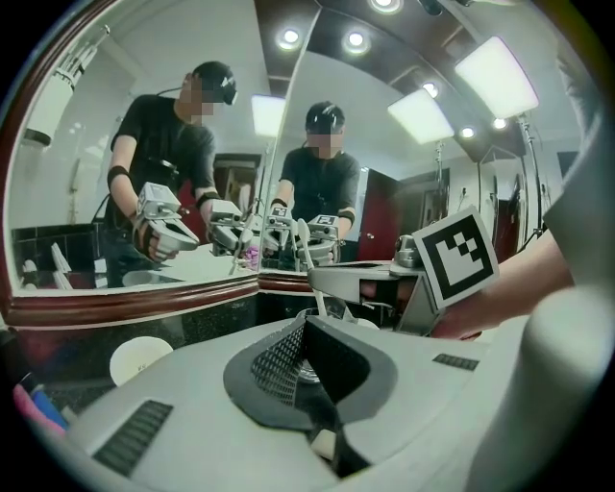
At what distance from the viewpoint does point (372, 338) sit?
0.216 ft

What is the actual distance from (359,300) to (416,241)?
7.7cm

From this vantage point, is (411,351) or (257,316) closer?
(411,351)

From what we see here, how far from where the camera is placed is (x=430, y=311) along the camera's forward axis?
8.7cm

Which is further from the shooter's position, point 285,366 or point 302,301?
point 302,301

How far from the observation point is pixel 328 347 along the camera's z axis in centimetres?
7.7

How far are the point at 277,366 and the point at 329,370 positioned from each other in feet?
0.106

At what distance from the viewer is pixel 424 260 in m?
0.091

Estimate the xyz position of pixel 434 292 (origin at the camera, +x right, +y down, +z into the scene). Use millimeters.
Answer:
(96, 37, 83)

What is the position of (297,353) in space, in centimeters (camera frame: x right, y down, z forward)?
(-0.5, 7.6, 8.6)

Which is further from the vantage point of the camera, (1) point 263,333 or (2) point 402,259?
(2) point 402,259

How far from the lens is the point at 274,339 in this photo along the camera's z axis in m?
0.071

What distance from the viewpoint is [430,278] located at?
86 millimetres

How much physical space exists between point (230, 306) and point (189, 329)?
7.1cm

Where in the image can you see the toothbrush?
[304, 253]

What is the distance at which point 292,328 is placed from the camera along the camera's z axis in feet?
0.289

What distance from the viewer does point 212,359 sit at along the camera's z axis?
45 millimetres

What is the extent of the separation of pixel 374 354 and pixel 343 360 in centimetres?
2.0
